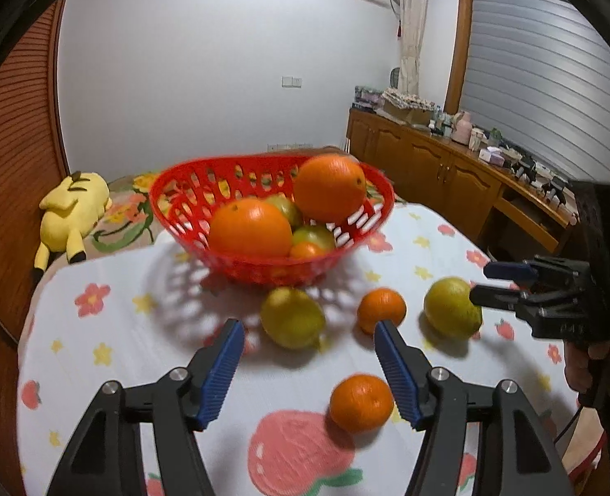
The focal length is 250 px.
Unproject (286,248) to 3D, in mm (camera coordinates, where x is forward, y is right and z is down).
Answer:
(235, -17, 0)

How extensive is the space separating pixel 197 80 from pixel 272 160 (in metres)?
1.77

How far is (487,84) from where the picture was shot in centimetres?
120.8

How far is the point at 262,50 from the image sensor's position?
1501 millimetres

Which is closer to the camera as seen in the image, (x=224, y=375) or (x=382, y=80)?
(x=224, y=375)

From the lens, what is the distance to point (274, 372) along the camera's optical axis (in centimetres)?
18.9

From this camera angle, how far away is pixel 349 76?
188.0 centimetres

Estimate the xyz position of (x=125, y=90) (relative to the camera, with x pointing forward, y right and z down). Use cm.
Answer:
(124.1, -132.7, -117.3)

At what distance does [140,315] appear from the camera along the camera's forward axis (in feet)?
0.69

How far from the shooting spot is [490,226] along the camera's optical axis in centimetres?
121.0

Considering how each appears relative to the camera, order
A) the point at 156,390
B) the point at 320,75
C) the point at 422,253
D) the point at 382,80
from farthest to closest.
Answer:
the point at 382,80
the point at 320,75
the point at 422,253
the point at 156,390

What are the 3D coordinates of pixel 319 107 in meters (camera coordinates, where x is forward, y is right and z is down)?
(1.998, 0.125, -1.246)

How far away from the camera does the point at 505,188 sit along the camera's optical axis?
101.0 centimetres

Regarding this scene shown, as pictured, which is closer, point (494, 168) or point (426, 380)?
point (426, 380)

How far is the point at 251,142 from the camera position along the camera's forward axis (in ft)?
6.49

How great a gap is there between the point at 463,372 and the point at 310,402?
15.4cm

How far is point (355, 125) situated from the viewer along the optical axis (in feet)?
6.84

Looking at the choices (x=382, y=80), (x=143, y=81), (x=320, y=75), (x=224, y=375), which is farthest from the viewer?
(x=382, y=80)

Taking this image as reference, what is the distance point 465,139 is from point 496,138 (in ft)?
0.77

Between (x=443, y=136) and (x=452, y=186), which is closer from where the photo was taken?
(x=452, y=186)

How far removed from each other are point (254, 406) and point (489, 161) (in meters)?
1.58

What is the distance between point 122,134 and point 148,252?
1.90 metres

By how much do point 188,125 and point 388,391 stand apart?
2.09 meters
